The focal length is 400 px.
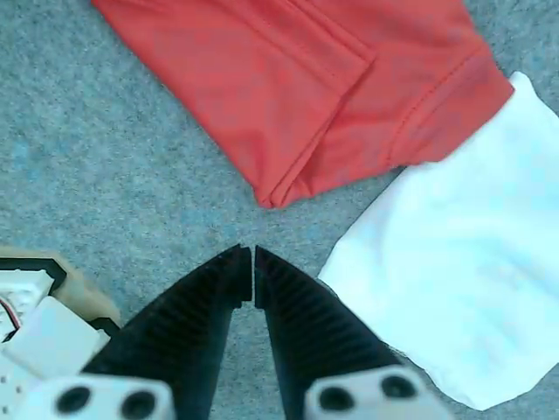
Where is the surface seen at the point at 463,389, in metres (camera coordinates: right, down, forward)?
(0.118, 0.115, 0.249)

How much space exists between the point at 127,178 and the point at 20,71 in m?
0.071

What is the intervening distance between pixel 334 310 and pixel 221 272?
3.6cm

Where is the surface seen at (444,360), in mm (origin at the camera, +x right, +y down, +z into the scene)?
(103, 93, 242)

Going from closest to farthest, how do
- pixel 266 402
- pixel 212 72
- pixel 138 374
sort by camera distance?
pixel 138 374 < pixel 212 72 < pixel 266 402

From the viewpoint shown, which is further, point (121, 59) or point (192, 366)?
point (121, 59)

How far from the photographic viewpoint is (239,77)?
0.186 meters

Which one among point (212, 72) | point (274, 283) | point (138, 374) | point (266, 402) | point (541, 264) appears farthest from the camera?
point (266, 402)

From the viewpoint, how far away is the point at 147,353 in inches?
3.40

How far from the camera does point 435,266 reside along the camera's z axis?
219 millimetres

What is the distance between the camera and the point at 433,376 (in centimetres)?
25.2

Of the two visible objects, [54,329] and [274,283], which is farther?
[54,329]

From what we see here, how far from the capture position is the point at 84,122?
0.205m

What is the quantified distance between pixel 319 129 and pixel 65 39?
0.416 ft

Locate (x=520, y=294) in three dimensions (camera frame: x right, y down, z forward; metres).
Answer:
(0.139, 0.050, 0.225)

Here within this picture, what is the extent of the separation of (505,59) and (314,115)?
0.098 meters

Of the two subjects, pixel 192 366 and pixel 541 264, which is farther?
pixel 541 264

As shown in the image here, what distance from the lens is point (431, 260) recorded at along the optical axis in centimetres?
21.8

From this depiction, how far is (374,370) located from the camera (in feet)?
0.273

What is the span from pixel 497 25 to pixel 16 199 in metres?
0.265

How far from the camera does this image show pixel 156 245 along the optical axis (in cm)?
23.7

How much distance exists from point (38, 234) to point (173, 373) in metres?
0.191

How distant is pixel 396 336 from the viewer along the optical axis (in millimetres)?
232
